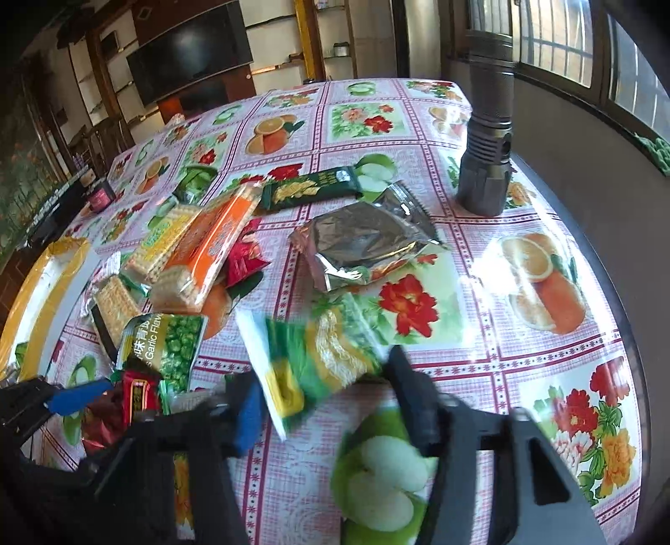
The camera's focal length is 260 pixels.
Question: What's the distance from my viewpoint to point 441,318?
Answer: 135 mm

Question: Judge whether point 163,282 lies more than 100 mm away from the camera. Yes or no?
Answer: yes

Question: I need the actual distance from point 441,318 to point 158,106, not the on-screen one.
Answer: 2958 mm

